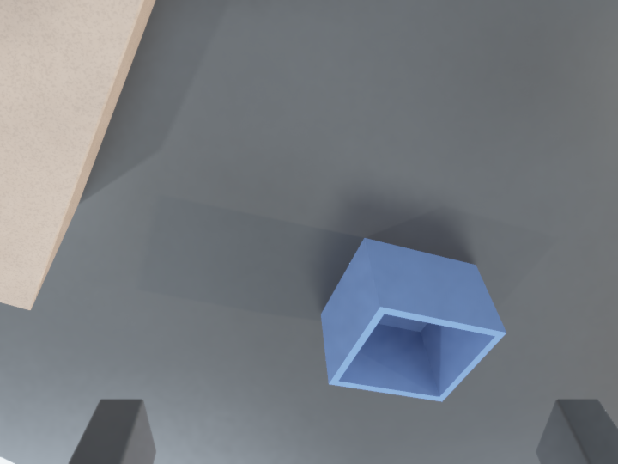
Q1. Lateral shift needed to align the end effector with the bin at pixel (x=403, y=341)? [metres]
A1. 0.067 metres to the right

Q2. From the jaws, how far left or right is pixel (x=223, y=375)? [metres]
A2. 0.083 metres to the left

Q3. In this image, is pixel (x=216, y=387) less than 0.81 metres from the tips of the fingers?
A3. Yes

